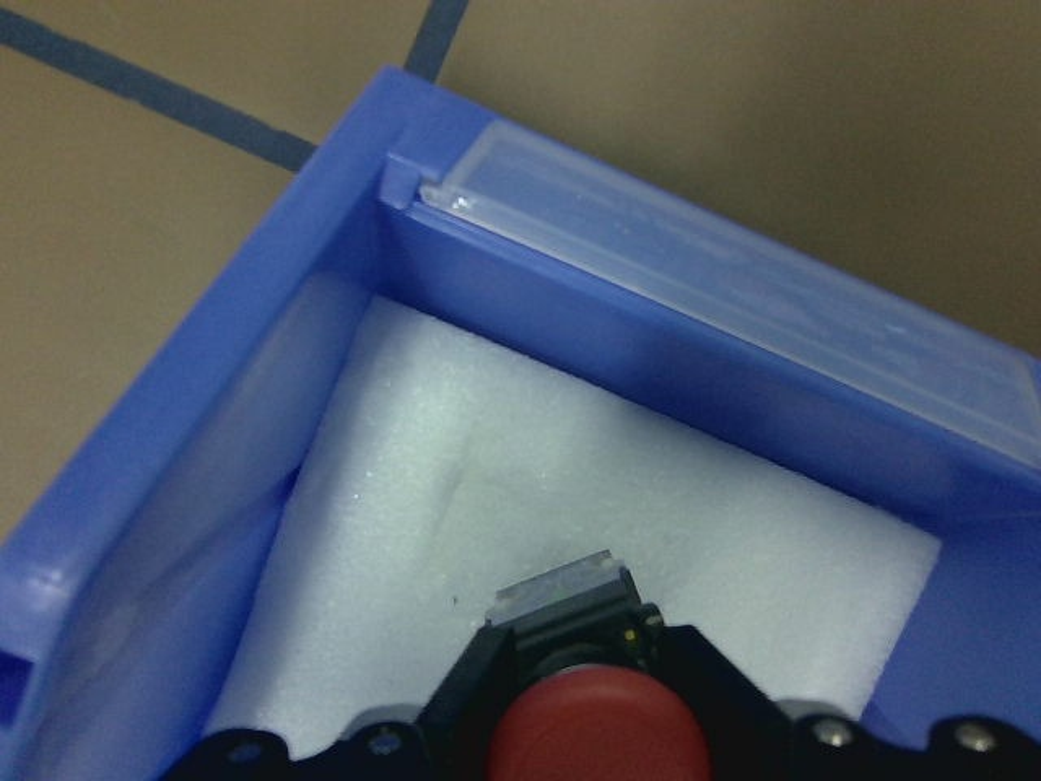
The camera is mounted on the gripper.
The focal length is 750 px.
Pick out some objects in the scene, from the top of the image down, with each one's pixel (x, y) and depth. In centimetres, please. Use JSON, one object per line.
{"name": "white foam sheet", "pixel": [448, 467], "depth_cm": 20.2}
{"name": "blue plastic bin", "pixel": [127, 589], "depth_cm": 11.0}

